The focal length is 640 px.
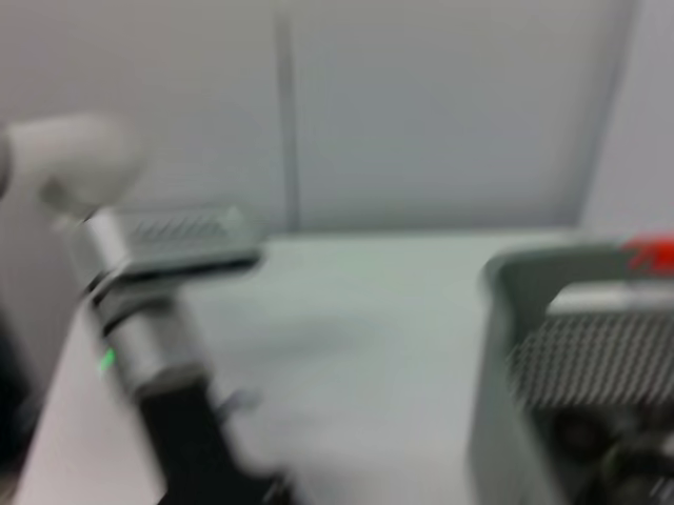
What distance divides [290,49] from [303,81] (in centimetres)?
3.8

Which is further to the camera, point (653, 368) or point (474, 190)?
point (474, 190)

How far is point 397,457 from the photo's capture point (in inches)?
20.63

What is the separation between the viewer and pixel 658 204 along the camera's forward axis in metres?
0.64

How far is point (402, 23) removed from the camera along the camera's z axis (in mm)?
679

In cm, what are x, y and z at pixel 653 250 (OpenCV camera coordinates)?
(22.0, -0.3, 45.8)

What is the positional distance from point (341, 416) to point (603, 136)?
1.454 feet

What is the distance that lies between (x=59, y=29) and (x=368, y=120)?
0.34 metres

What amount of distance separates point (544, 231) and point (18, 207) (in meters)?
0.65

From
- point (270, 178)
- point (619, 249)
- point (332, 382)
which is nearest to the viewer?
point (619, 249)

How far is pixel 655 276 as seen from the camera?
1.540 feet

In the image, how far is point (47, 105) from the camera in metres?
0.70

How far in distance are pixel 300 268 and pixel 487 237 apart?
23.8 centimetres

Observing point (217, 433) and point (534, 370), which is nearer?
point (217, 433)

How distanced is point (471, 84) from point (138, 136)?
384mm

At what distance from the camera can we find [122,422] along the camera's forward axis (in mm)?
546

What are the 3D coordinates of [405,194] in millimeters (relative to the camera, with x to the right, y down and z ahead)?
(79, -78, 810)

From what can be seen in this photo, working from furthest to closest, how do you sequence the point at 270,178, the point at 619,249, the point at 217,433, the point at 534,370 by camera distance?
the point at 270,178
the point at 534,370
the point at 619,249
the point at 217,433

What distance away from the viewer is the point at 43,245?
2.677 ft

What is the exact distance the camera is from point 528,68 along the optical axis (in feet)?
2.37

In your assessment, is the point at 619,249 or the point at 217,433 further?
the point at 619,249

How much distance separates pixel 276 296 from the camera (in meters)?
0.69

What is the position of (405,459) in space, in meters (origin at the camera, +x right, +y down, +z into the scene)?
(0.051, 0.166, 0.522)
